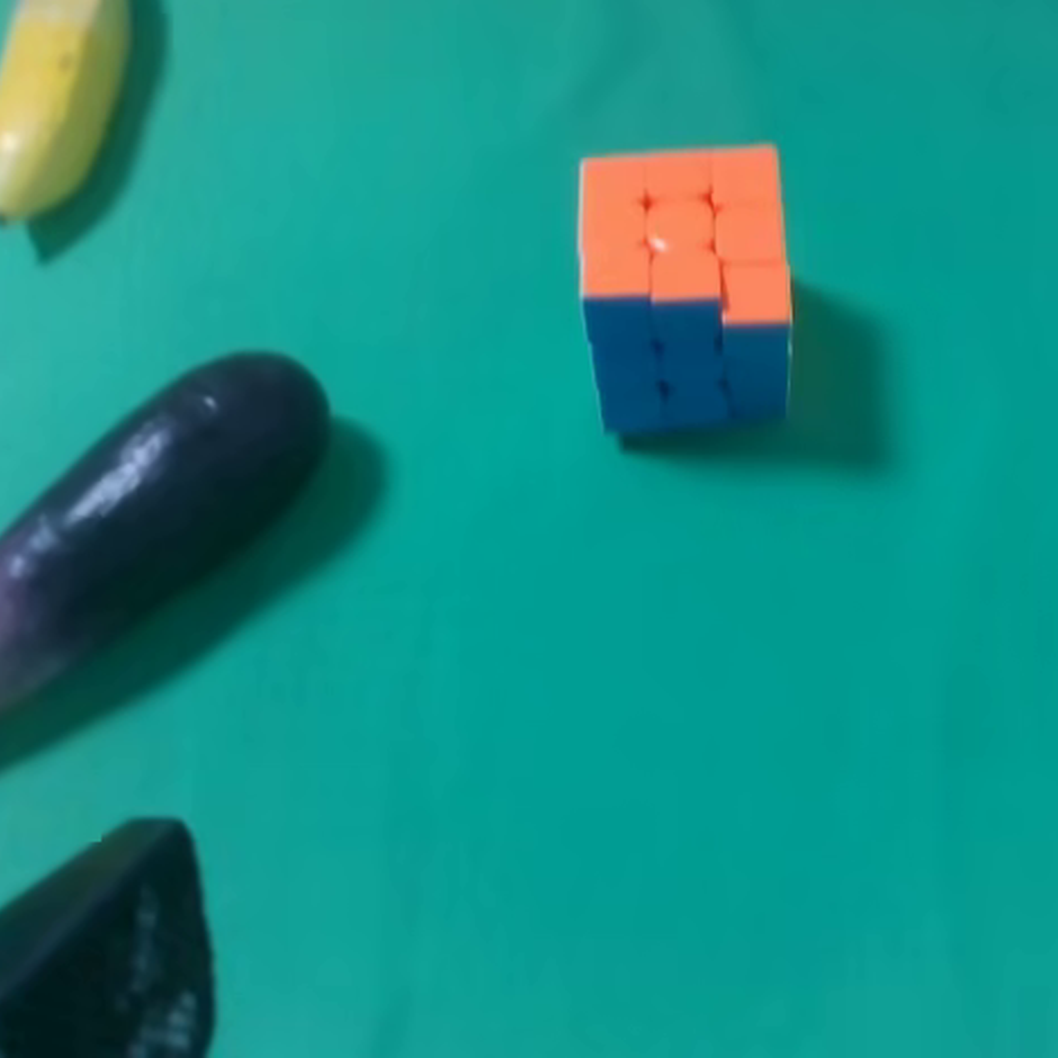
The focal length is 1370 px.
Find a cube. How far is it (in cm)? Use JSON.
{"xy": [680, 226], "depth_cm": 38.7}
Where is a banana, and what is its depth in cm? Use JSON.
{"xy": [55, 91], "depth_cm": 45.7}
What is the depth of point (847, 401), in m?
0.429
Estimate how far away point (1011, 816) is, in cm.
36.4
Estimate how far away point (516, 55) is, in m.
0.503
